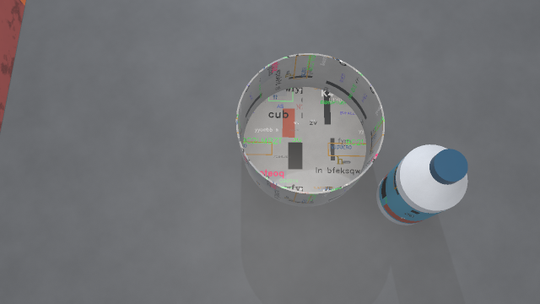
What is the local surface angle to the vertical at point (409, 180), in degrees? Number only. 33
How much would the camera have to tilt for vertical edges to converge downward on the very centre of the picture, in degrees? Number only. 16
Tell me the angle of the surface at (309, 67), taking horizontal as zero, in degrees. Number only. 89
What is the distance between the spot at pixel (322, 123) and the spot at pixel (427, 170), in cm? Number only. 17.7
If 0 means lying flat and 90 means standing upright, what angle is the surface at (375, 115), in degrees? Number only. 90
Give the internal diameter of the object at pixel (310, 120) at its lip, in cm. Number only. 15.3
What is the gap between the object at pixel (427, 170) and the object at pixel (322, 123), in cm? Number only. 2.3
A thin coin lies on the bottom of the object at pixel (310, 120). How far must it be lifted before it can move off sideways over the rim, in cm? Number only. 8.3
